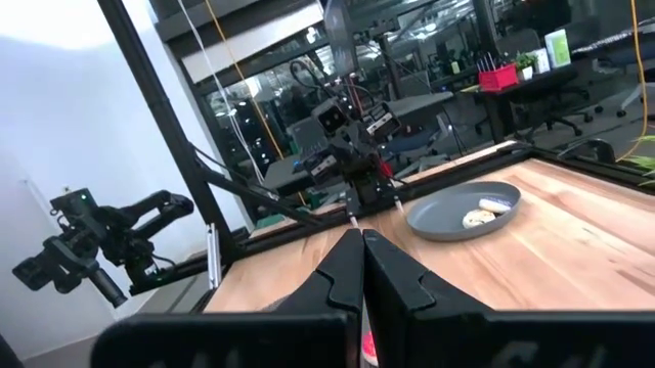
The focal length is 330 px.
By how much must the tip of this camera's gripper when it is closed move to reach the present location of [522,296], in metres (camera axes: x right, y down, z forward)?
(0.196, 0.102, 0.250)

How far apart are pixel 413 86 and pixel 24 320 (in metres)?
4.090

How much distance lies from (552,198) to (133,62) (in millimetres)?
839

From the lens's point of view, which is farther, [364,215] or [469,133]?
[469,133]

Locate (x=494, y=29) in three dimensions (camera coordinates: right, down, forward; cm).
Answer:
(133.2, -129.3, 271.1)

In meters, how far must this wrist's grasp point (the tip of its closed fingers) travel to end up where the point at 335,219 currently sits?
0.658

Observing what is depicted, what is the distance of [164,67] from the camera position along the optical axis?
11.508 feet

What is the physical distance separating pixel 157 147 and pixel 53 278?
2807 millimetres

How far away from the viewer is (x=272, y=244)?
777mm

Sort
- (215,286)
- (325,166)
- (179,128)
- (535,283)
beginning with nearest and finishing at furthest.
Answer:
(535,283)
(325,166)
(215,286)
(179,128)

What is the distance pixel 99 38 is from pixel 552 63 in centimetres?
359.7

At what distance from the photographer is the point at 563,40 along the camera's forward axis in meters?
2.163

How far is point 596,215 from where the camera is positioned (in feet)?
1.472

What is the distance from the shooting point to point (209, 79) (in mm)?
3791

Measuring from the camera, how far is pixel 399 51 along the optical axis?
366.9 cm

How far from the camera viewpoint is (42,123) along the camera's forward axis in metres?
2.416

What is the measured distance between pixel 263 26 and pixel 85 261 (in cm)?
357.0

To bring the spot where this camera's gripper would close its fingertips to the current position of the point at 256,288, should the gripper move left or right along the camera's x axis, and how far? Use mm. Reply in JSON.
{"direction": "left", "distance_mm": 151}

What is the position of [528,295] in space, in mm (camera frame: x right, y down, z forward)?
(212, 119, 358)

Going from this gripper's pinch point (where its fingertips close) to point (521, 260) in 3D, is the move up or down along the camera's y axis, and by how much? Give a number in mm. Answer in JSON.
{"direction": "down", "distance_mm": 75}

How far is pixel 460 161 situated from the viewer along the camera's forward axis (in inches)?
34.14

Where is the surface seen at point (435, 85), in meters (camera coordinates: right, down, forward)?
(1.083, -1.064, 3.497)

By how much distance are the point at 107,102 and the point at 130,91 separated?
24.5 cm

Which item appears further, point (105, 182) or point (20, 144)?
point (105, 182)

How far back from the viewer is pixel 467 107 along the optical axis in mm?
3410

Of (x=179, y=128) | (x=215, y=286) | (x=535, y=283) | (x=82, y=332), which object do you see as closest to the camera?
(x=535, y=283)

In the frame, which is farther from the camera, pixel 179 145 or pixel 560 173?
pixel 179 145
